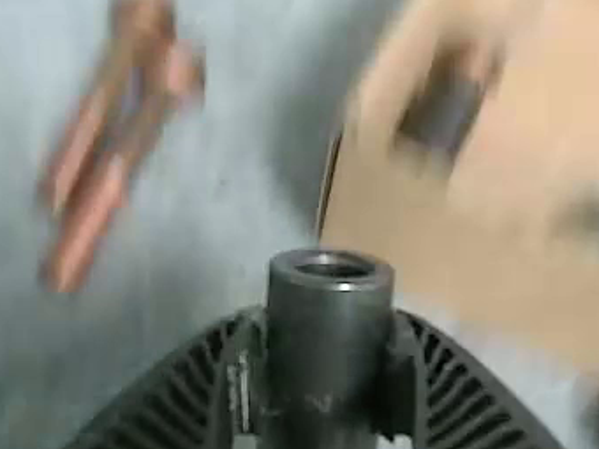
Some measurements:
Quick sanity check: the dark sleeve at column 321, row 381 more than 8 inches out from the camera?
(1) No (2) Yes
(1) No
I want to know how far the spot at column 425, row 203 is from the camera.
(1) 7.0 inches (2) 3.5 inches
(1) 7.0 inches
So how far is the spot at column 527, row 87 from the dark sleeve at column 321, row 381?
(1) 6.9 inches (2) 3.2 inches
(1) 6.9 inches
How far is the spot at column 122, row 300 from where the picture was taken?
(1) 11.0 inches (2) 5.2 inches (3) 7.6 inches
(3) 7.6 inches
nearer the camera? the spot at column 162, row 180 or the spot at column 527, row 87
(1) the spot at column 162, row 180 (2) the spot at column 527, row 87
(1) the spot at column 162, row 180
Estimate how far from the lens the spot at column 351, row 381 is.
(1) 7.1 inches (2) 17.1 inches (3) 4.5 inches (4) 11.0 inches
(3) 4.5 inches
